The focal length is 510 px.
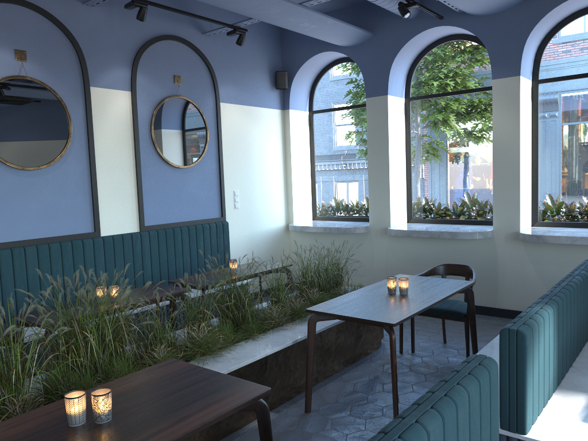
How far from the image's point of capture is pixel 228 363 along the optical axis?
338 cm

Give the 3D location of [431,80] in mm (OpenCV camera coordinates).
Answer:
(1785, -1815, 6609)

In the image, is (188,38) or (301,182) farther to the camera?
(301,182)

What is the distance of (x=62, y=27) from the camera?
4.90 metres

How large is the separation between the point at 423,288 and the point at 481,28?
329cm

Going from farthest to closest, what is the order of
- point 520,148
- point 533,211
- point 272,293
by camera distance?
1. point 533,211
2. point 520,148
3. point 272,293

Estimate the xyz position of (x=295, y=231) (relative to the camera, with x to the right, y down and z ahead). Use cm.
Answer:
(2, 15, 723)

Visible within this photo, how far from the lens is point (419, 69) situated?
670 centimetres

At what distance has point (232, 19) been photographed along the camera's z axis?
263 inches

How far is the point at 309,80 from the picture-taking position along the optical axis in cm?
764

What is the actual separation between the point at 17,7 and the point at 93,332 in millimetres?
3286

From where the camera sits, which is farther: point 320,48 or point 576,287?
point 320,48

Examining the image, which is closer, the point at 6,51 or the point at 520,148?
the point at 6,51

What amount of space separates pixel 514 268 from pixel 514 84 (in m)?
2.02

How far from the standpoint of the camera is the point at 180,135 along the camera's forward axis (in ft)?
19.8

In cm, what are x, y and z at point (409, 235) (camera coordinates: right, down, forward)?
(139, 18, 613)

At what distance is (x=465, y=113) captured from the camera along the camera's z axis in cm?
637

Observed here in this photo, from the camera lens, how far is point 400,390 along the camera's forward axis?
396cm

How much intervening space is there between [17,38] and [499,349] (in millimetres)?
4692

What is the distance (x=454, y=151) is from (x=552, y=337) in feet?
13.6

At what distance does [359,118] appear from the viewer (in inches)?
288

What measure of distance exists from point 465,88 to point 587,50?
1.35 metres

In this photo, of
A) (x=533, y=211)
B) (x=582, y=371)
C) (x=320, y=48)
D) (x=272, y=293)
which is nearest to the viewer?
(x=582, y=371)
